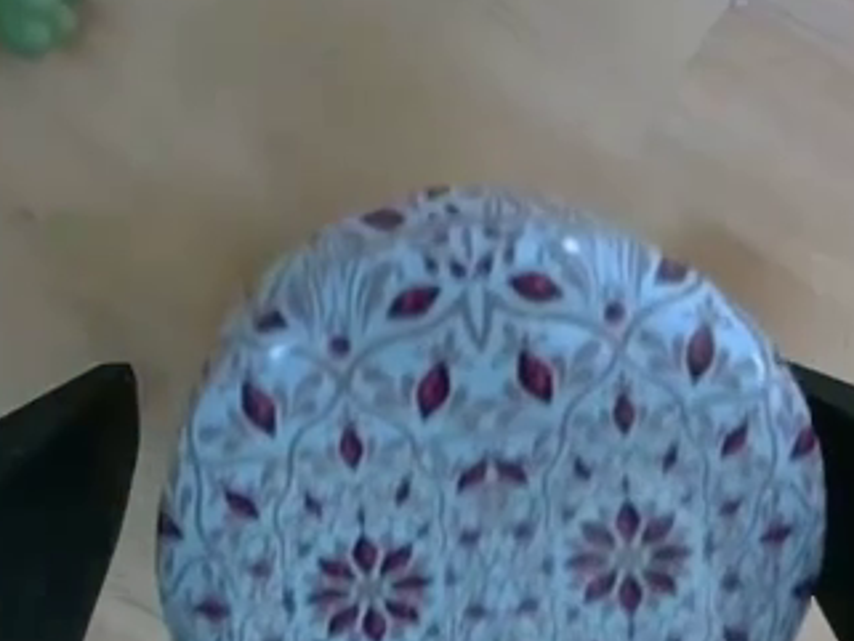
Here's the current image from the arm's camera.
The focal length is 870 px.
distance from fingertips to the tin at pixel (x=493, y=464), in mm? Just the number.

38

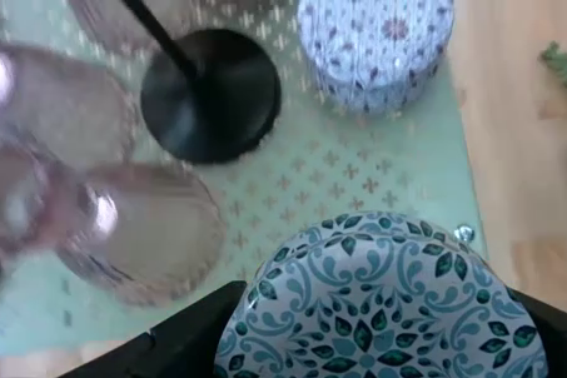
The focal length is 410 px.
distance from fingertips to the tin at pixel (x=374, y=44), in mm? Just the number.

102

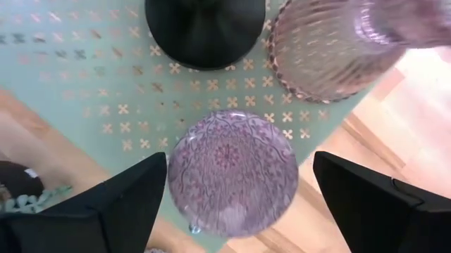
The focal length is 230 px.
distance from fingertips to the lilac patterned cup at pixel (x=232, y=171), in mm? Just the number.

9

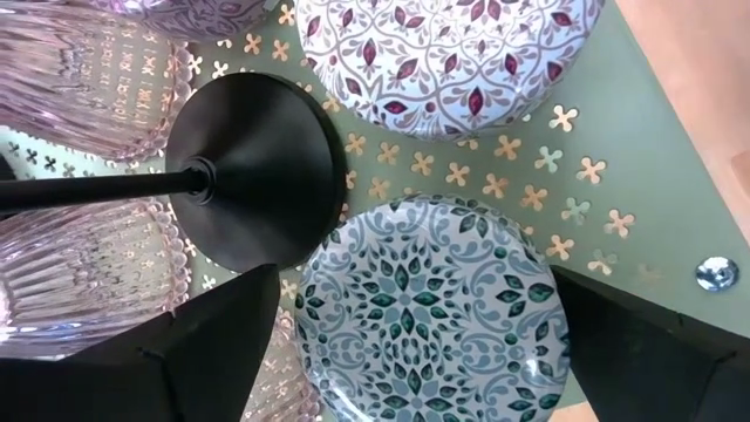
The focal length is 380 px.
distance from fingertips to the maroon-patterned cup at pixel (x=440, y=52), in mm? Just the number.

63

